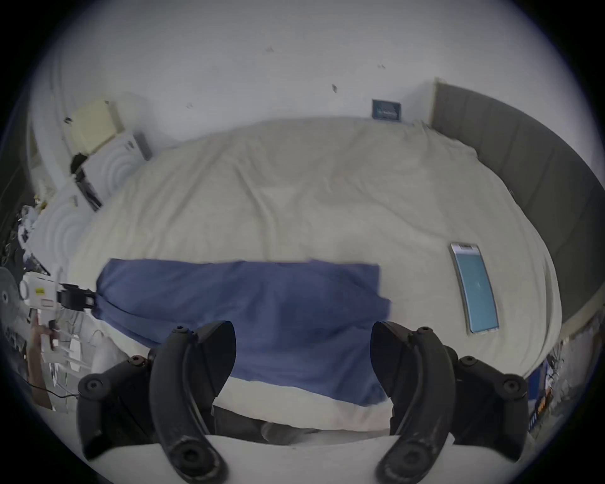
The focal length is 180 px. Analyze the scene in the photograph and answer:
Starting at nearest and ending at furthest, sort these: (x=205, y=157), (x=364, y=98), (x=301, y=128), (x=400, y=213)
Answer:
1. (x=400, y=213)
2. (x=205, y=157)
3. (x=301, y=128)
4. (x=364, y=98)

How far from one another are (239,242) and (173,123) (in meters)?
1.41

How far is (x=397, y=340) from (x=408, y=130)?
0.90m

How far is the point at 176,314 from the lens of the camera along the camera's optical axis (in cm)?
23.0

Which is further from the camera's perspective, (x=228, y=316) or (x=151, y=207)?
(x=151, y=207)

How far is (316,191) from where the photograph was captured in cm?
35.7

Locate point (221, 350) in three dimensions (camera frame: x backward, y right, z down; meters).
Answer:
(-0.086, -0.048, 0.064)

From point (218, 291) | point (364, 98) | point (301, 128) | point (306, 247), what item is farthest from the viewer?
point (364, 98)

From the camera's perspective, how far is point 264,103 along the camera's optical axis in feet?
2.84

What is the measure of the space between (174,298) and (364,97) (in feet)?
3.99

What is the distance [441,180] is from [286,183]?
400mm

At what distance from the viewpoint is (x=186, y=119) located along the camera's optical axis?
0.93 m

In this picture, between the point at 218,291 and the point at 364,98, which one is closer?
the point at 218,291

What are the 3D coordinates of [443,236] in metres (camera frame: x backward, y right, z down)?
(-0.271, 0.267, -0.011)

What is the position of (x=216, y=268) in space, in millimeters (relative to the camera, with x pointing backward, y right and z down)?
(-269, -140, 43)

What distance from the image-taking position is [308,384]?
0.516ft

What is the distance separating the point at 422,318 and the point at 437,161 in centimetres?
48.0

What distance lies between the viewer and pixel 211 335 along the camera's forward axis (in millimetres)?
81

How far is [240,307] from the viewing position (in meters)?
0.21

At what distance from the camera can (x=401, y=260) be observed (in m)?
0.26

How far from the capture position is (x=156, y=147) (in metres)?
1.09

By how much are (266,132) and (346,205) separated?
63.1 cm

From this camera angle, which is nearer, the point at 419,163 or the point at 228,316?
the point at 228,316
